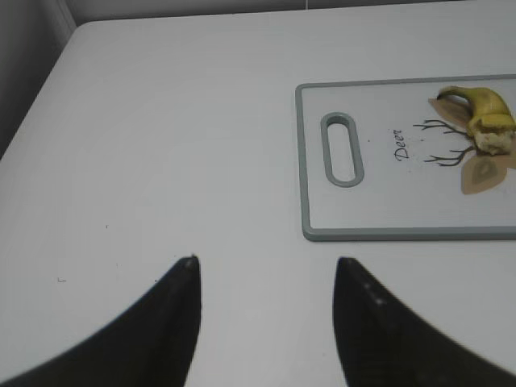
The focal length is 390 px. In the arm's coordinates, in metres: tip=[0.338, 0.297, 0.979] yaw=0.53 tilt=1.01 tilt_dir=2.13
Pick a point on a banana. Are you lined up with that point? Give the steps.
Banana: at (484, 116)
Going straight down, the gripper lands: below the image
Offset right in the image ≈ 0.228 m
Offset up in the image ≈ 0.268 m
Image right, in the arm's axes = (cos(yaw), sin(yaw)) = (cos(0.53), sin(0.53)) = (0.863, 0.506)
Image up, in the arm's axes = (-sin(yaw), cos(yaw)) = (-0.506, 0.863)
Move = offset right · image right + offset up · image up = 0.228 · (0.863, 0.506) + 0.268 · (-0.506, 0.863) = (0.061, 0.347) m
New position = tip + move = (0.338, 0.297) + (0.061, 0.347) = (0.399, 0.644) m
Length of the move = √(0.061² + 0.347²) = 0.352 m
Lined up (within 0.02 m)? 0.352 ≥ 0.02, so no
